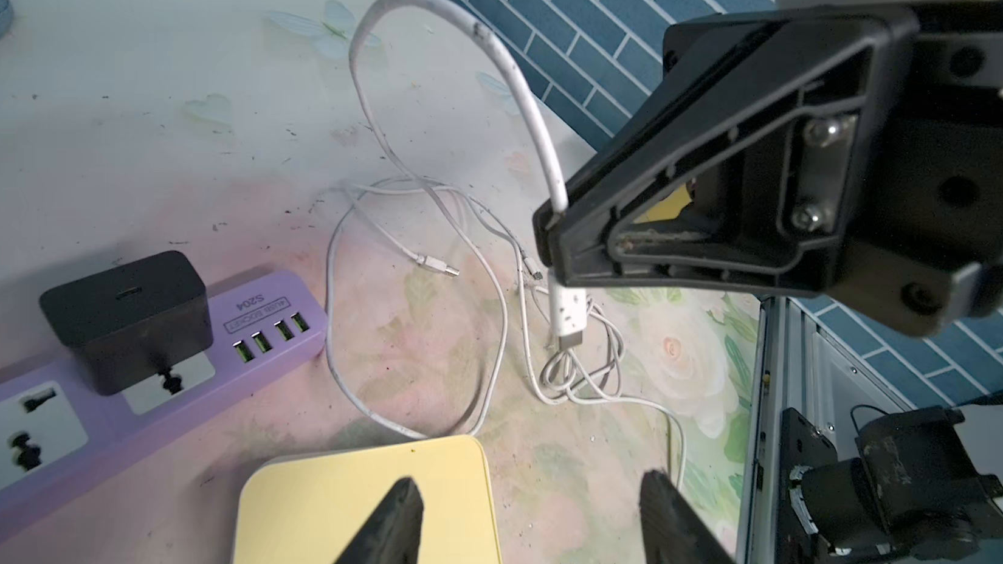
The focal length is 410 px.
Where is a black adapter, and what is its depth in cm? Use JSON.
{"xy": [131, 316], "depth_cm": 16.8}
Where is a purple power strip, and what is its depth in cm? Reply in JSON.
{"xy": [127, 435], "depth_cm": 18.3}
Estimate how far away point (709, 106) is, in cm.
9.4
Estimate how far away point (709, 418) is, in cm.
40.8
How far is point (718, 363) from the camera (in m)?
0.461
